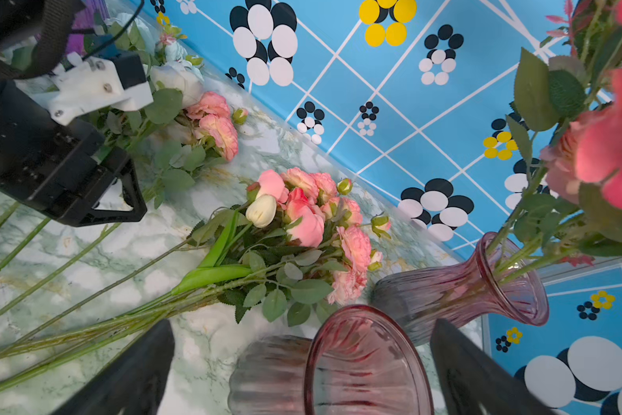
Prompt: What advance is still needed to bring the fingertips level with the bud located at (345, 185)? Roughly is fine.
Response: About 15 in.

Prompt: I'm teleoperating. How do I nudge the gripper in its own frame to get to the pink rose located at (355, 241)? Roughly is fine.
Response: 3 in to the right, then 6 in down, then 9 in forward.

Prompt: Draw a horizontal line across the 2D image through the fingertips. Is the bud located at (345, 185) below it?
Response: No.

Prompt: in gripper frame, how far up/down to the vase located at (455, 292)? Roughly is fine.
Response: 7 in down.

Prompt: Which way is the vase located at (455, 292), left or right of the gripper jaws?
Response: right

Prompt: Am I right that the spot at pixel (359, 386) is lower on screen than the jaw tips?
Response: Yes.

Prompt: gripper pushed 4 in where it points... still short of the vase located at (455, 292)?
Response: yes

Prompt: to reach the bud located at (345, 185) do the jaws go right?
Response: yes

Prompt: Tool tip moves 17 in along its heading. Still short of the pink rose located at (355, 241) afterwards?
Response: no

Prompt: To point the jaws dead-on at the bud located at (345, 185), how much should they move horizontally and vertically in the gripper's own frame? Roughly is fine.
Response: 4 in to the right, then 5 in down.

